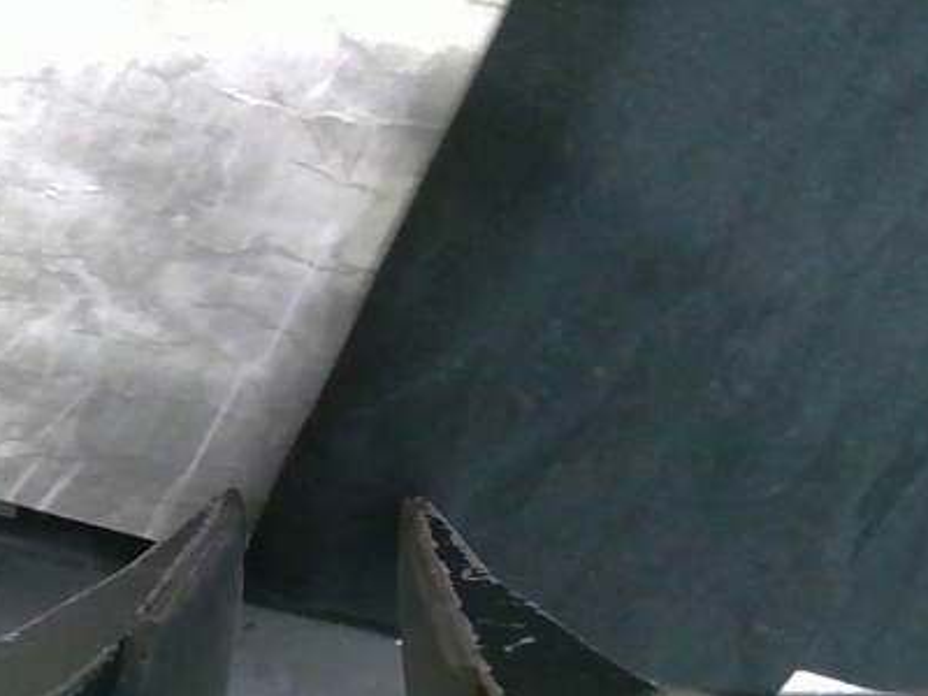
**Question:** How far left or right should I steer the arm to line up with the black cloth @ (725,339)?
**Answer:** 2.8 in to the right

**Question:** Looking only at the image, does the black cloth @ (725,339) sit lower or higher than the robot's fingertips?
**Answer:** Higher

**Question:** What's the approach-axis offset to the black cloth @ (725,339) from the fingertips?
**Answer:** Around 1.2 in

